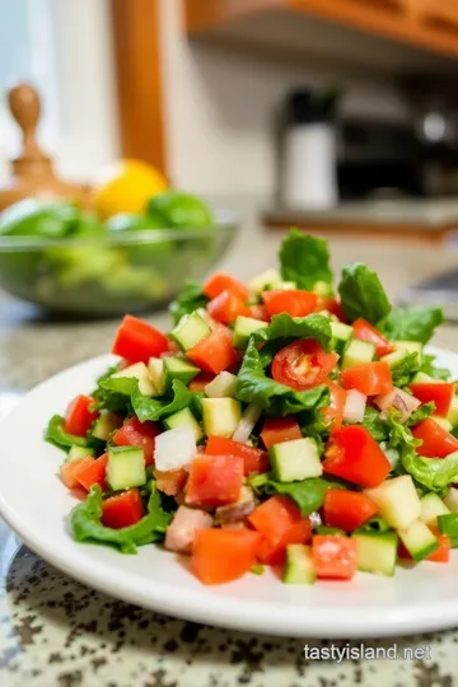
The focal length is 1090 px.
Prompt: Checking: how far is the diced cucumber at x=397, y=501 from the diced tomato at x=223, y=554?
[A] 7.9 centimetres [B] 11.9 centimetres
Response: [A]

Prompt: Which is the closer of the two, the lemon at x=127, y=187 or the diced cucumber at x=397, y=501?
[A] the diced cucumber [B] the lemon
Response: [A]

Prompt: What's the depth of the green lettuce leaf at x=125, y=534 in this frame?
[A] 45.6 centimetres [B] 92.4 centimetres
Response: [A]

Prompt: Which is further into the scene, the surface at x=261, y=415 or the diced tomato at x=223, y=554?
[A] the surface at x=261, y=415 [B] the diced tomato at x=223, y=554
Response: [A]

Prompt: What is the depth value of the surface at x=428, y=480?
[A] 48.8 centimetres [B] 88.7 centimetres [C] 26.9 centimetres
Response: [A]

